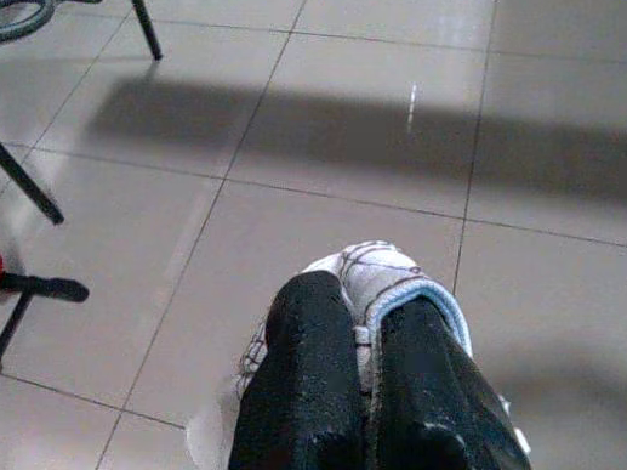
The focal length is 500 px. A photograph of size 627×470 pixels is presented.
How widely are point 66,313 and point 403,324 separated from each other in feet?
3.49

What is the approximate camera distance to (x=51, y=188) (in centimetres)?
114.9

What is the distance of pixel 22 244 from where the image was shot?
1.08 meters

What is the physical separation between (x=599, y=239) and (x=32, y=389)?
1136mm

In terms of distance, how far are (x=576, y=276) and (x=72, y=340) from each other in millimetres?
988

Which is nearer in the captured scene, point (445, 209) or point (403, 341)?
point (403, 341)

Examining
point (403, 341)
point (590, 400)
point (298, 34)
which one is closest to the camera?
point (403, 341)

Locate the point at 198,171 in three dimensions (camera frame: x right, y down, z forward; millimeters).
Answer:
(-264, -143, 1130)

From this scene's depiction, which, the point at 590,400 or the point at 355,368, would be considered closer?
the point at 355,368

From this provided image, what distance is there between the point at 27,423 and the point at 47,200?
44.8 cm

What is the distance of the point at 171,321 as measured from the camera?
37.77 inches

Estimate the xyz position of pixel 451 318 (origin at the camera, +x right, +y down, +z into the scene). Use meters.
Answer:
(0.024, 0.015, 0.084)

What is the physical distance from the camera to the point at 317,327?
0.230 ft

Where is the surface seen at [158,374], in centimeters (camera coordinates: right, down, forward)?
(-29.3, 26.5, 91.1)

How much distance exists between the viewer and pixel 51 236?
42.68 inches

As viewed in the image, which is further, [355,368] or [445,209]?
[445,209]

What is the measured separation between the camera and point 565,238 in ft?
3.15

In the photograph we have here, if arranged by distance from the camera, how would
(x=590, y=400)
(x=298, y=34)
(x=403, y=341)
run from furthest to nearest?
(x=298, y=34) > (x=590, y=400) > (x=403, y=341)

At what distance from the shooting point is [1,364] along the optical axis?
37.25 inches

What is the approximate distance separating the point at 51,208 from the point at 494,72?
41.79 inches

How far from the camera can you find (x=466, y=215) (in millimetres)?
1007

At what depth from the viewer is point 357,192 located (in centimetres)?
105.9

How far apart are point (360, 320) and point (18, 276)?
44.28 inches
